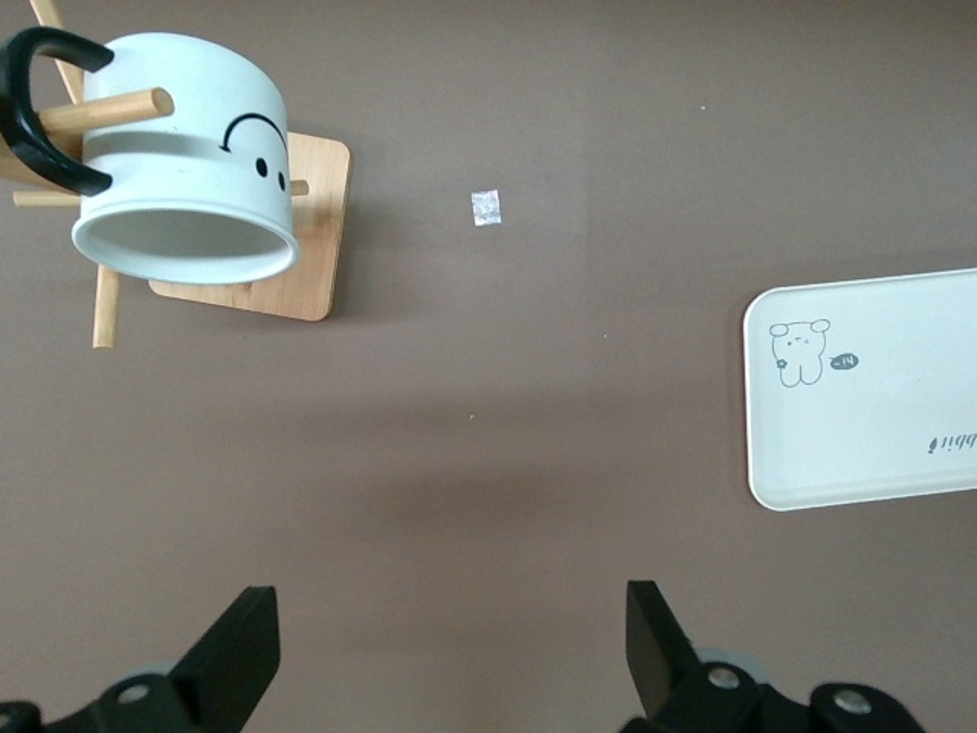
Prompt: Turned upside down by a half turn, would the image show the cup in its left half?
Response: No.

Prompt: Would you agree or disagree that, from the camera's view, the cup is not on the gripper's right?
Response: Agree.

